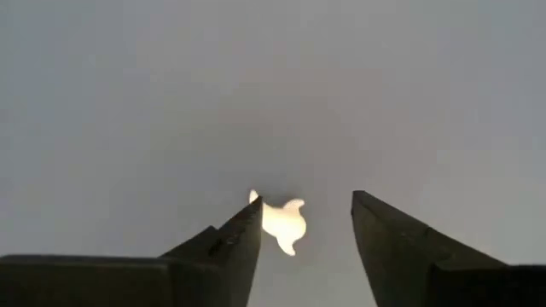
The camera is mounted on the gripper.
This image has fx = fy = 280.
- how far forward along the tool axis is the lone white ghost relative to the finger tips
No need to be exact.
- 26 mm
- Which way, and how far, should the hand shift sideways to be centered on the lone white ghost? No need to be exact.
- left 6 mm
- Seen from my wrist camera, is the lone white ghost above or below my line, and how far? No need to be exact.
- down 26 mm
